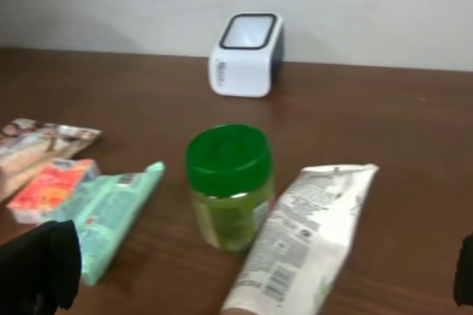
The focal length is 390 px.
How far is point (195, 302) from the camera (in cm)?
28.0
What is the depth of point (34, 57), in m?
0.807
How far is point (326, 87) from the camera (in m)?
0.566
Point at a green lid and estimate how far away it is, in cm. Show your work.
Position in the image: (226, 153)
Endpoints: (186, 167), (268, 152)
Size in the image = sqrt((268 - 186)^2 + (167 - 152)^2) = 83 px
Actual size ≈ 6.1 cm
Depth = focal length * actual size / size in the image = 390 * 6.1 / 83 = 28.7 cm
